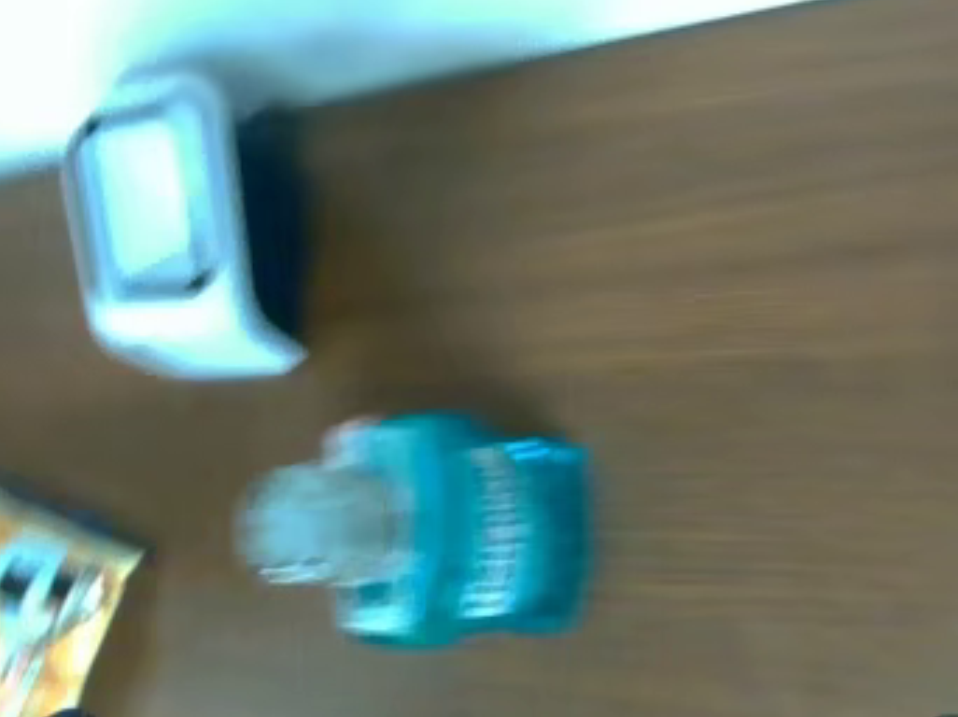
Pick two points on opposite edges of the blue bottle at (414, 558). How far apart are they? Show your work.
Actual span: about 7.2 cm
Endpoints: (410, 416), (417, 646)
Span in the image = sqrt((417 - 410)^2 + (646 - 416)^2) = 230 px
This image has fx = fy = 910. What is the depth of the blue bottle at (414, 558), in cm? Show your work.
Distance = focal length * actual span / span in the image = 910 * 7.2 / 230 = 28.5 cm
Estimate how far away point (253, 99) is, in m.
0.475
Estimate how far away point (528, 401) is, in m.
0.404
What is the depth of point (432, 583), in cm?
27.9
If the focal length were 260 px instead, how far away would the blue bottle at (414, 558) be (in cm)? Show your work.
Distance = focal length * actual span / span in the image = 260 * 7.2 / 230 = 8.1 cm
